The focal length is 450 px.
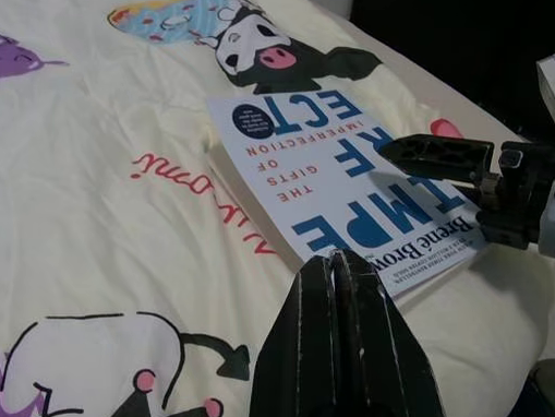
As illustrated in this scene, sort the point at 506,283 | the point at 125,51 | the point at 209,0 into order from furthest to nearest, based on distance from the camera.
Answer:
the point at 209,0 > the point at 125,51 > the point at 506,283

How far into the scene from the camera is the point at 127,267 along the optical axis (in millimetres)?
271

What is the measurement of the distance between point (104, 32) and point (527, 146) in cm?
43.0

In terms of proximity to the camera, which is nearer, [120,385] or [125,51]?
[120,385]

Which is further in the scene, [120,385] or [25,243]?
[25,243]

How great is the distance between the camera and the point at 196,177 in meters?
0.34

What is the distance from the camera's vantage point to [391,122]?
42.4cm

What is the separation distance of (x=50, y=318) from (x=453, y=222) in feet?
0.87

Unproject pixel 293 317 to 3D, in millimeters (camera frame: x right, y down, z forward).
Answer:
(3, 20, 81)

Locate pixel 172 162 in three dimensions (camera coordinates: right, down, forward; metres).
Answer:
(-0.081, -0.035, 0.351)

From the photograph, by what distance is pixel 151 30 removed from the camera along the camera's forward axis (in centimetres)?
49.4

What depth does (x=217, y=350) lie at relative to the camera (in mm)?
247

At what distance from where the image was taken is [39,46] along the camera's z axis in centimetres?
46.1

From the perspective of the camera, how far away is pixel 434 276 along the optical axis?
11.31 inches

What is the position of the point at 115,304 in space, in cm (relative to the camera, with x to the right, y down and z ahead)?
(-9.0, 5.4, 25.2)

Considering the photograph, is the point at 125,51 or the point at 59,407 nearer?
the point at 59,407

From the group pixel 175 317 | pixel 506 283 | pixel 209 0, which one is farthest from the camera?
pixel 209 0

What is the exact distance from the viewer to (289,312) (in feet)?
0.27

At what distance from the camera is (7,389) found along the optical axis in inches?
8.37

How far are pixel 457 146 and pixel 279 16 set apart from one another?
1.184ft

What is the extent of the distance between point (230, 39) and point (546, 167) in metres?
0.35

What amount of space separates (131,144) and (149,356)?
0.18 metres

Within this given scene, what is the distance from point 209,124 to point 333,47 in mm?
213
